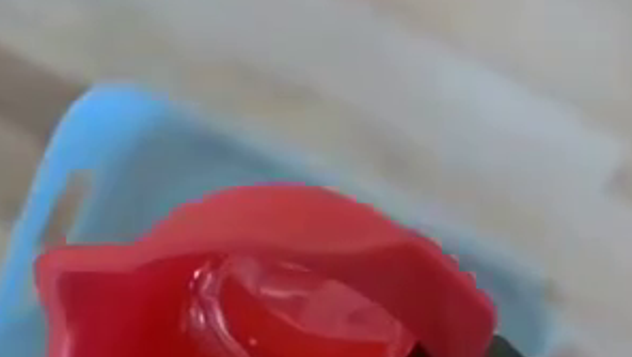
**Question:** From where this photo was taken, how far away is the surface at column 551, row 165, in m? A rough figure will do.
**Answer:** 0.30 metres

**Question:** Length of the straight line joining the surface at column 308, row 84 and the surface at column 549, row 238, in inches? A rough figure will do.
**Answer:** 5 inches

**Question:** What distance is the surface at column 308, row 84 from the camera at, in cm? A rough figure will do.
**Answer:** 33 centimetres

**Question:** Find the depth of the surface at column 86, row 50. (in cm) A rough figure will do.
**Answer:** 36 centimetres

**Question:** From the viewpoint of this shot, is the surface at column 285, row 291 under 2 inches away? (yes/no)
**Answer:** no

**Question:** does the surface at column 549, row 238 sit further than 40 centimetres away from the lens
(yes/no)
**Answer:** no

